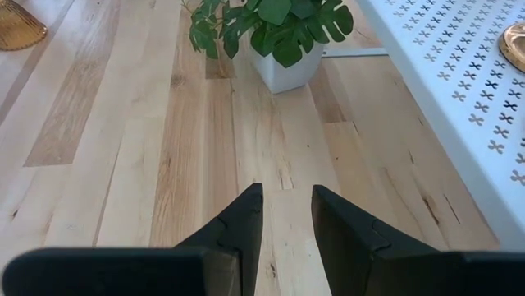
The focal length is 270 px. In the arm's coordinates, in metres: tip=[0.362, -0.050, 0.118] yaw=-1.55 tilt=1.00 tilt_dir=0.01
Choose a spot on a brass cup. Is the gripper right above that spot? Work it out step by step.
Brass cup: pixel (511, 42)
Where the gripper would land: (271, 270)
Error right in the image ≈ 0.136 m
Error up in the image ≈ 0.097 m
Image right, in the arm's axes = (cos(yaw), sin(yaw)) = (cos(-1.55), sin(-1.55)) = (0.021, -1.000)
Image up, in the arm's axes = (-sin(yaw), cos(yaw)) = (1.000, 0.021)
Move = error right × image right + error up × image up = 0.136 × (0.021, -1.000) + 0.097 × (1.000, 0.021) = (0.100, -0.134) m
Goal = tip + move = (0.362, -0.050) + (0.100, -0.134) = (0.462, -0.184) m
Distance to move = √(0.100² + (-0.134)²) = 0.167 m
Lined up (within 0.02 m)? 0.167 ≥ 0.02, so no
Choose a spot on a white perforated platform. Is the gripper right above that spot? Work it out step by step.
White perforated platform: pixel (438, 34)
Where the gripper would land: (271, 270)
Error right in the image ≈ 0.100 m
Error up in the image ≈ 0.112 m
Image right, in the arm's axes = (cos(yaw), sin(yaw)) = (cos(-1.55), sin(-1.55)) = (0.021, -1.000)
Image up, in the arm's axes = (-sin(yaw), cos(yaw)) = (1.000, 0.021)
Move = error right × image right + error up × image up = 0.100 × (0.021, -1.000) + 0.112 × (1.000, 0.021) = (0.114, -0.098) m
Goal = tip + move = (0.362, -0.050) + (0.114, -0.098) = (0.476, -0.148) m
Distance to move = √(0.114² + (-0.098)²) = 0.150 m
Lined up (within 0.02 m)? 0.150 ≥ 0.02, so no
